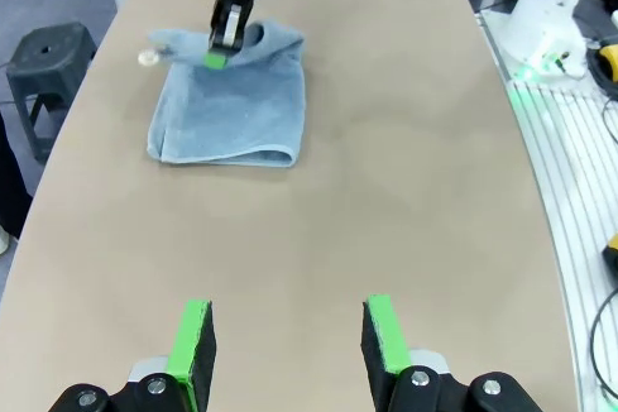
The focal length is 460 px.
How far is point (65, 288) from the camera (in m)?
0.42
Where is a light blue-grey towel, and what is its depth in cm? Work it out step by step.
Pixel: (236, 114)
Endpoints: (162, 91), (303, 95)
Apparent size = sqrt((303 - 162)^2 + (95 - 91)^2) = 141 px
Real size: about 18.2 cm
Distance = focal length * real size / apparent size = 460 * 18.2 / 141 = 59.4 cm
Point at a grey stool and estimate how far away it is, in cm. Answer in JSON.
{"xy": [46, 70], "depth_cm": 126.8}
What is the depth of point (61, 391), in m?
0.36
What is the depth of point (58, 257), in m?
0.44
